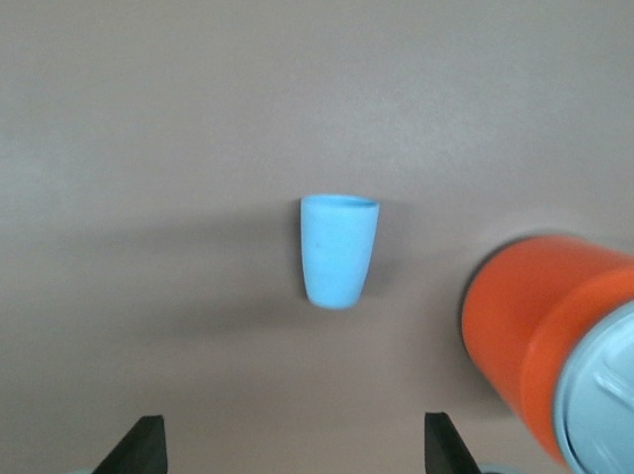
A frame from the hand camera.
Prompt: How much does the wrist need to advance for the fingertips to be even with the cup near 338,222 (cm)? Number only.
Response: 25.1

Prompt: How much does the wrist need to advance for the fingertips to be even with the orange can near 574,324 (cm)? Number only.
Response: 13.9

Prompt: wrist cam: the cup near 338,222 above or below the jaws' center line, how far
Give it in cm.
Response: 6.7 up

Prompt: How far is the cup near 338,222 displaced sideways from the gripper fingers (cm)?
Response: 2.6 to the right

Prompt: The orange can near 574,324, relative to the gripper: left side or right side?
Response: right

